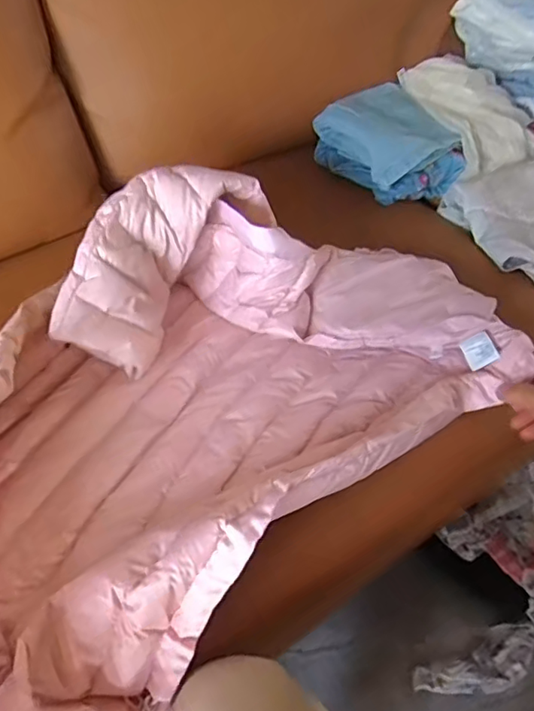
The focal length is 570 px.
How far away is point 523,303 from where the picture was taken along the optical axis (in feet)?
2.199

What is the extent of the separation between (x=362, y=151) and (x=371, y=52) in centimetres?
24.3

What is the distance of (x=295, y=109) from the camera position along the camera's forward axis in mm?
947

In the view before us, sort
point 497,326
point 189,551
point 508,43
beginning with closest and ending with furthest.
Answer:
point 189,551 → point 497,326 → point 508,43

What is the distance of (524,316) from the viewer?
26.14 inches

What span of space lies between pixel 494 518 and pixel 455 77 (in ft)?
2.138

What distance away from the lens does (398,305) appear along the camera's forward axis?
644 mm

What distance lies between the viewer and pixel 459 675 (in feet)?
2.470

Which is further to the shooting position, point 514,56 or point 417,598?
point 514,56

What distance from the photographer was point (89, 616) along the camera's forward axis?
386mm

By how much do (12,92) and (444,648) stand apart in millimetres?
914

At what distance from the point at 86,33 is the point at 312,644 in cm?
86.9

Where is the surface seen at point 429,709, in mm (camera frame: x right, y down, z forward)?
(208, 455, 727)

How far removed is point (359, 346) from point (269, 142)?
53.0 centimetres

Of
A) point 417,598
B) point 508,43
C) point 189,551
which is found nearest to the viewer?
point 189,551

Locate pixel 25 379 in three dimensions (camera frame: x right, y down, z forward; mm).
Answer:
(-234, 24, 550)

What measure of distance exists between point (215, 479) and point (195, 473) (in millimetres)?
19

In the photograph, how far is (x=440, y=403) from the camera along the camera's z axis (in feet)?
1.725

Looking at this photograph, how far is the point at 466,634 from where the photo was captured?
78.3cm

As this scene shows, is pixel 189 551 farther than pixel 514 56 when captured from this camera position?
No

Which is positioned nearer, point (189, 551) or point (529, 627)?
point (189, 551)

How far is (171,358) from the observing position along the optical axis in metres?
0.600

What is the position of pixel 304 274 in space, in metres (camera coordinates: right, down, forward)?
(0.040, -0.087, 0.611)
